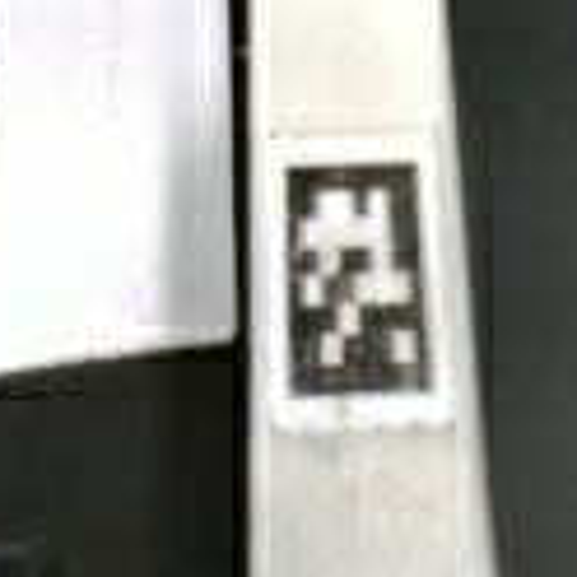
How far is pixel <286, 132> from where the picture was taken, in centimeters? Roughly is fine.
Its depth is about 11 centimeters.
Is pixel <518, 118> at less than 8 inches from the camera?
yep
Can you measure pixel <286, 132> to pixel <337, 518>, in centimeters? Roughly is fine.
Straight line: 3 centimeters.
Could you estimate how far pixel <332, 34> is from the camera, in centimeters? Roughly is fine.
Approximately 11 centimeters.
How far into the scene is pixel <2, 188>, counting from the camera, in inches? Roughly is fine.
Around 5 inches.
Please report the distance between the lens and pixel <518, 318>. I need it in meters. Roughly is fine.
I'd say 0.13 meters.
